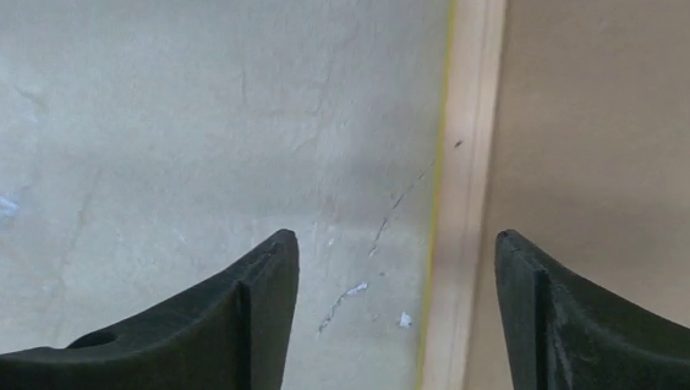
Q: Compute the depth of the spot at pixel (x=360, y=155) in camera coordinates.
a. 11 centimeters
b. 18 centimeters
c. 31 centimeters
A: b.
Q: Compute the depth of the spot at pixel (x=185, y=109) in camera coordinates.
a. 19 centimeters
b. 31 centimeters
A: a.
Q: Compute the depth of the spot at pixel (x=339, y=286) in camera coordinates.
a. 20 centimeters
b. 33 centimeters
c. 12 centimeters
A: a.
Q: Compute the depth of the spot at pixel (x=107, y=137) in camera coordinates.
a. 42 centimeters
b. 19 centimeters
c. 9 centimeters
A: b.
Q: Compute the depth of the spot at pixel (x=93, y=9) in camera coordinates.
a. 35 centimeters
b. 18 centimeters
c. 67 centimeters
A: b.
